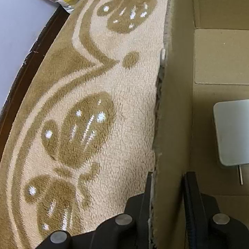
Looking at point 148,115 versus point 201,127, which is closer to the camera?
point 201,127

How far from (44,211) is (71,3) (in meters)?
1.003

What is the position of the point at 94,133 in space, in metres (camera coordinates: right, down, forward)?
(-0.033, 0.010, 0.228)

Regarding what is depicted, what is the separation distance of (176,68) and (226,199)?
112 mm

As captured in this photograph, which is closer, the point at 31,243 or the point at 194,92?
the point at 194,92

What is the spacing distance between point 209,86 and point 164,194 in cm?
13.1

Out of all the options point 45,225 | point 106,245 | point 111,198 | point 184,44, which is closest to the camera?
point 106,245

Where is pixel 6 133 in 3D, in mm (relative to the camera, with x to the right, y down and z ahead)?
(-613, 46, 969)

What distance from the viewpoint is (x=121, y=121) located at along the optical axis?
8.55 inches

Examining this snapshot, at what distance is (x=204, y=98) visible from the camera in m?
0.177

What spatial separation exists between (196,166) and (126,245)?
0.362 feet

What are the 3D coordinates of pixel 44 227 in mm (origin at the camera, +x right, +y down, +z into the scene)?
(-103, 121, 223)

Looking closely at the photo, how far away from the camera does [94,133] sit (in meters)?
0.228

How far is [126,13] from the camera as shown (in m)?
0.285

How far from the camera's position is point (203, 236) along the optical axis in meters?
0.066

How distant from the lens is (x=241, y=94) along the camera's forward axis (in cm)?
16.4

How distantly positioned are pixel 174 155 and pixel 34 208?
0.218 metres

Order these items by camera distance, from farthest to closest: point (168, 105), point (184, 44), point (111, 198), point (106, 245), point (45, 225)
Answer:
point (45, 225), point (111, 198), point (184, 44), point (168, 105), point (106, 245)

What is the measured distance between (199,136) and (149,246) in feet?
0.397

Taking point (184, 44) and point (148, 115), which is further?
point (148, 115)

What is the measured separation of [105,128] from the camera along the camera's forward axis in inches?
8.79

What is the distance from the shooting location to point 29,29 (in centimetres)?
95.5

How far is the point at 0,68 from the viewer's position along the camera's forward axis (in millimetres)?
889
